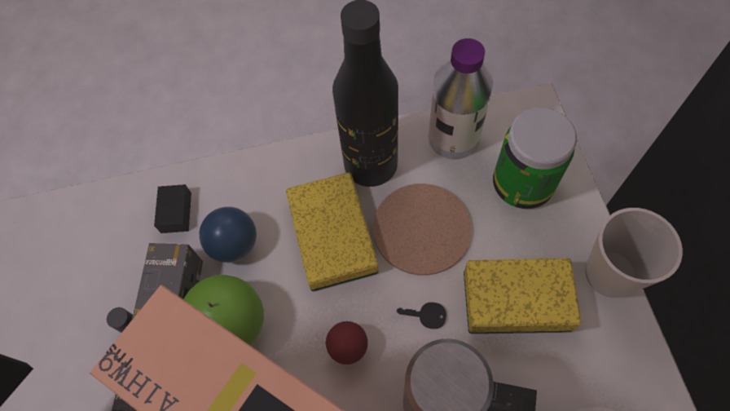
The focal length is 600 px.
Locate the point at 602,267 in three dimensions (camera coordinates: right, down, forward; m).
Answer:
(0.213, 0.055, 0.538)

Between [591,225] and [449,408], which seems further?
[591,225]

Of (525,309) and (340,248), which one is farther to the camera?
(340,248)

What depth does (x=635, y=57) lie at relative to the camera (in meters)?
1.521

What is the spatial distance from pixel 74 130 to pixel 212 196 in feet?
3.378

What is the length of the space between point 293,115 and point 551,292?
40.98 inches

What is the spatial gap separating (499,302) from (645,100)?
3.670 feet

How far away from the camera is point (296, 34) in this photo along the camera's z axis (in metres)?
1.602

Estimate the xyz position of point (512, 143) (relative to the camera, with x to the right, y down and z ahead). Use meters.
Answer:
(0.137, -0.058, 0.556)

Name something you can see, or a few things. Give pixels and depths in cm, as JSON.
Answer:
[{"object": "bottle", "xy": [459, 101], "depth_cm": 56.9}, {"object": "sponge", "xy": [521, 296], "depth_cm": 56.2}, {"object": "block", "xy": [173, 209], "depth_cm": 63.0}, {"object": "coaster", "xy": [422, 229], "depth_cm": 62.5}]

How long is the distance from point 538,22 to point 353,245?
1.211 meters

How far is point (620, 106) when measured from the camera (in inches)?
57.55

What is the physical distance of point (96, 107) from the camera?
5.021 feet

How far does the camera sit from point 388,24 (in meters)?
1.604

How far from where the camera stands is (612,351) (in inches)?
22.36

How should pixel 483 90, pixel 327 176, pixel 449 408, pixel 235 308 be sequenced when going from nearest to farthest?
pixel 449 408, pixel 235 308, pixel 483 90, pixel 327 176

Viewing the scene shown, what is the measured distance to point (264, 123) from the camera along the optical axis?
1.487 meters

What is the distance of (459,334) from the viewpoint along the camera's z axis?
1.907 ft
